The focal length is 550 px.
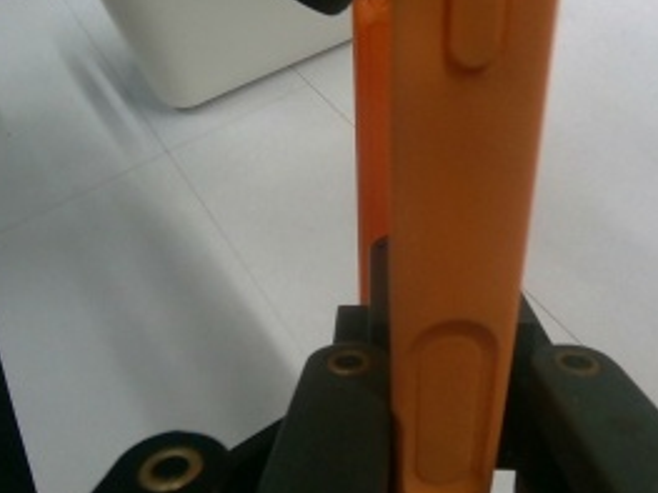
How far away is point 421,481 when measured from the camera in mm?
71

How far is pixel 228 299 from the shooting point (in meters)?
0.247

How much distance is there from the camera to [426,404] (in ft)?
0.219

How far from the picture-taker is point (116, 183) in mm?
300

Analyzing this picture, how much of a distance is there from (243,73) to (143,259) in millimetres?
126

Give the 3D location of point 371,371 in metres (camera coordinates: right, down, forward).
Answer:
(0.006, 0.018, 0.076)

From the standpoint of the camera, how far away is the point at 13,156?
0.323m

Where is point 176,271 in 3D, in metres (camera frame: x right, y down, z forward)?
(-0.070, 0.012, 0.260)

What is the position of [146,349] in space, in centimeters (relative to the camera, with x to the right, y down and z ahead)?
(-7.7, 4.4, 23.7)

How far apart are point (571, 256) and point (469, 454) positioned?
188mm

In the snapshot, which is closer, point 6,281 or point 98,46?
point 6,281

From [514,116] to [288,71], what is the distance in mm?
305

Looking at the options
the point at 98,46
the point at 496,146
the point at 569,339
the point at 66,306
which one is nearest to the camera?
the point at 496,146

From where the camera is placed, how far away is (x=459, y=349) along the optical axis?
63 mm

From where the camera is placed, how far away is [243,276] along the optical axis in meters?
0.252

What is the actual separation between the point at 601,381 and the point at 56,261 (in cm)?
26.4

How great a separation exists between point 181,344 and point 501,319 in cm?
19.6

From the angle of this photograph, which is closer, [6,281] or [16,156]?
[6,281]

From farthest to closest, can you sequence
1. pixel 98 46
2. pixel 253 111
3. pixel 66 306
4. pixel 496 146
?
pixel 98 46 → pixel 253 111 → pixel 66 306 → pixel 496 146

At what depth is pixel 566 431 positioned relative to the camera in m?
0.062

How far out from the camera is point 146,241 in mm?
273

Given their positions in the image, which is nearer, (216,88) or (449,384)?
(449,384)
